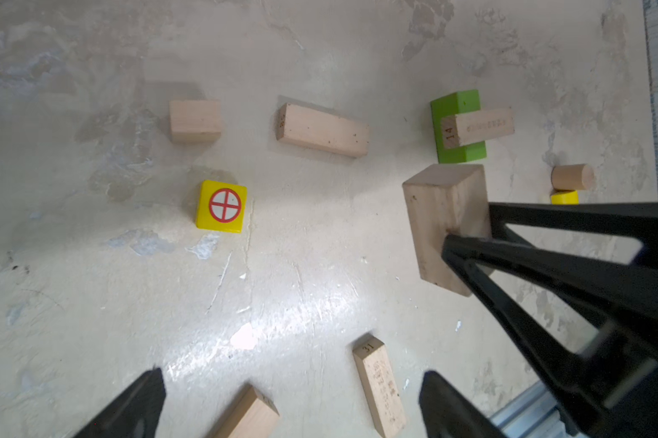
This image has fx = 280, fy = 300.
> I'm curious how wide the yellow cube at (222, 200) is.
2.9 cm
> distance camera the green block at (461, 102)
25.7 cm
